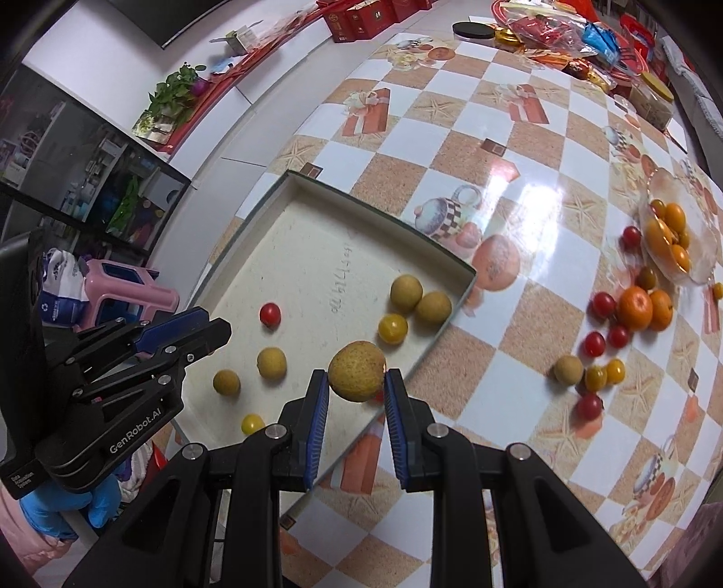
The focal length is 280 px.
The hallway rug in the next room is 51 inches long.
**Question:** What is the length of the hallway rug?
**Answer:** 51 inches

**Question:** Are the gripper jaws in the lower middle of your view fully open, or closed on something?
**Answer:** Closed on a round fruit

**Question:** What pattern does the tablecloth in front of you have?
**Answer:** A checkered pattern

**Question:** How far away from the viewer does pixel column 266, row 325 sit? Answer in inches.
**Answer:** 9.6 inches

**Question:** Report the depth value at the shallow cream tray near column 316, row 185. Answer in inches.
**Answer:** 9.7 inches

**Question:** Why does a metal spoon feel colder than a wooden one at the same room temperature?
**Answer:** Metal conducts heat away from your hand faster than wood does.

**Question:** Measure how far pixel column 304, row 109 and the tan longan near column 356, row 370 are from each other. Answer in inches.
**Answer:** 58.6 inches

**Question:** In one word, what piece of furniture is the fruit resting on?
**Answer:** Table

